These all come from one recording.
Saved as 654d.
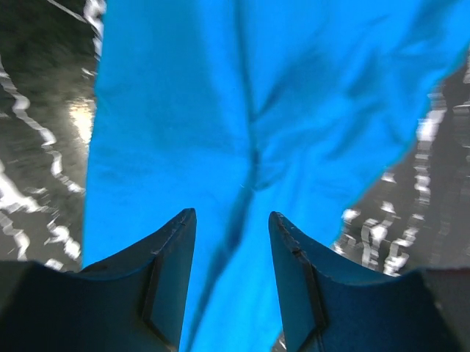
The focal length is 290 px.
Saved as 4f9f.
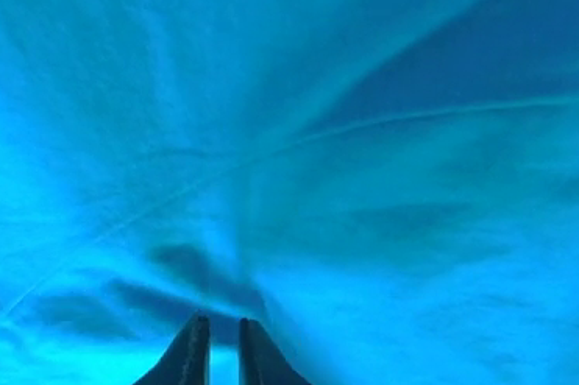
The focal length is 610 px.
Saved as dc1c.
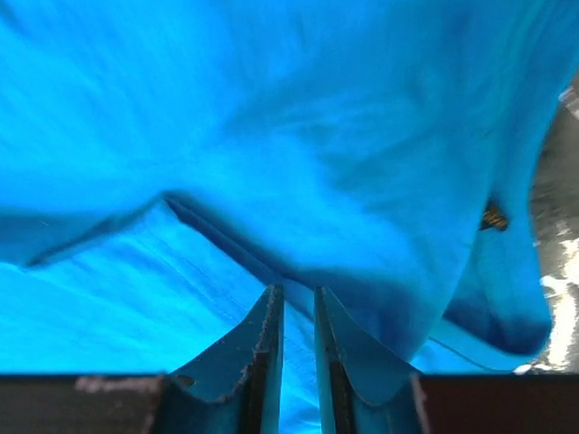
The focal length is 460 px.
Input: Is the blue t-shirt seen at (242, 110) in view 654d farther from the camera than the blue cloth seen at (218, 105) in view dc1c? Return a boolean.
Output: true
